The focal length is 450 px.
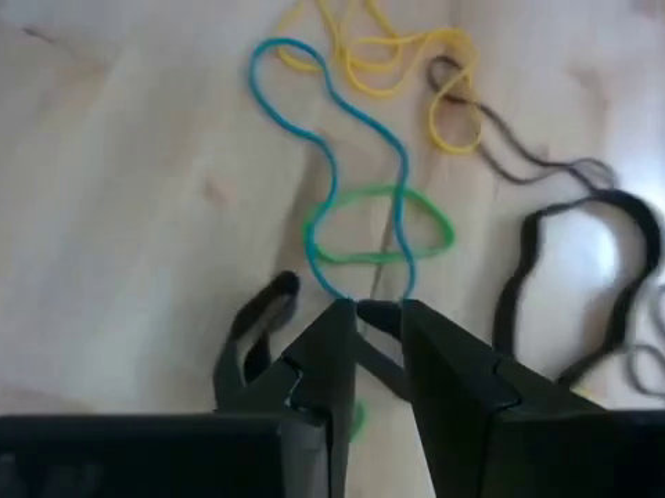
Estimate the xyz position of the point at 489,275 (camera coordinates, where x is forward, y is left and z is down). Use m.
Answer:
(0.221, -0.077, 0.013)

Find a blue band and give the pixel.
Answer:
(331, 159)

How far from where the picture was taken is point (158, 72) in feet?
0.627

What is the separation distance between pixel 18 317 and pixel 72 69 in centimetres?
9.8

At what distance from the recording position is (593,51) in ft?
0.967

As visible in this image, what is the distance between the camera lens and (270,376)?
70 mm

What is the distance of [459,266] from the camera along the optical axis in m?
0.216

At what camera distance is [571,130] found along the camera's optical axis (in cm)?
26.7

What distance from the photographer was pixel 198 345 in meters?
0.170

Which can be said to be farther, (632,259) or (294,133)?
(632,259)

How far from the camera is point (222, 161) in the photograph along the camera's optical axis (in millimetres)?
190

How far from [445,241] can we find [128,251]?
0.454 feet

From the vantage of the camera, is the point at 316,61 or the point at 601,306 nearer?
the point at 316,61

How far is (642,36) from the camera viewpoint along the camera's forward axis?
0.319 metres

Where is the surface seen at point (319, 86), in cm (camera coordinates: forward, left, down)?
(21.6, 0.6, -7.8)

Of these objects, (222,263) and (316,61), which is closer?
(222,263)

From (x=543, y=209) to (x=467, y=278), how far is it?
0.066m

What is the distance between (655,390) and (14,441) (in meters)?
0.291
